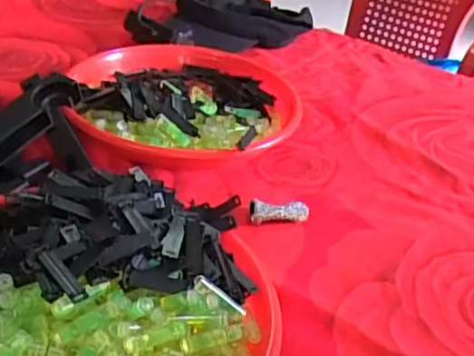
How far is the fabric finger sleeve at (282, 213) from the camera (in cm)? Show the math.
Edge pixels: (249, 211), (309, 211)
Real span ≈ 5.1 cm
Apparent span = 309 - 249 = 60 px
Focal length ≈ 610 px
Distance from the camera = focal length · real span / apparent span = 610 · 5.1 / 60 = 51.9 cm
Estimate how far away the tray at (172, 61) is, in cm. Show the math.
Edge pixels: (66, 109), (300, 123)
Real span ≈ 24.9 cm
Apparent span = √((300 - 66)² + (123 - 109)²) = 234 px
Distance from the camera = focal length · real span / apparent span = 610 · 24.9 / 234 = 64.9 cm
